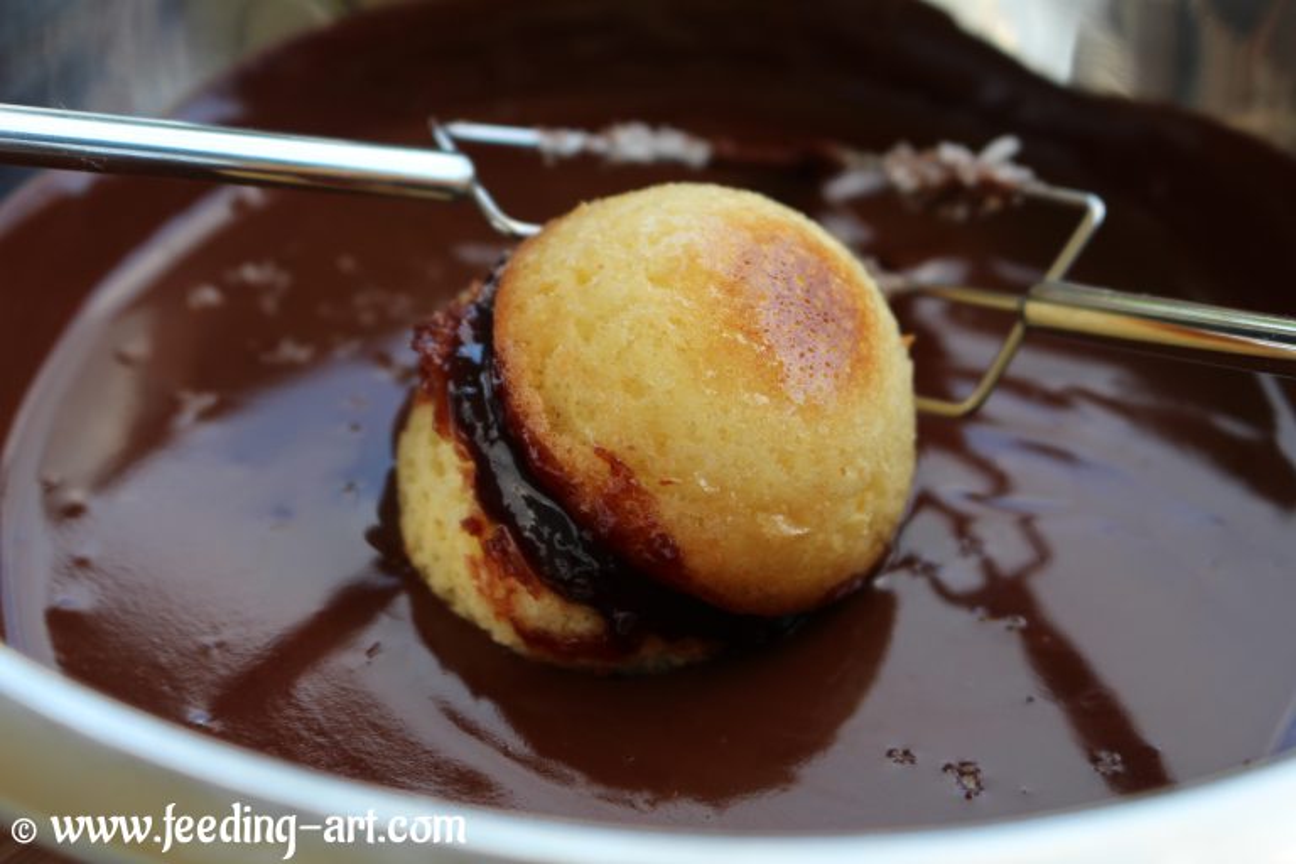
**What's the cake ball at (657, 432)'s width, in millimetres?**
Roughly 40 mm.

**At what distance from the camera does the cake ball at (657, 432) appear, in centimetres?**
16.1 cm, roughly.

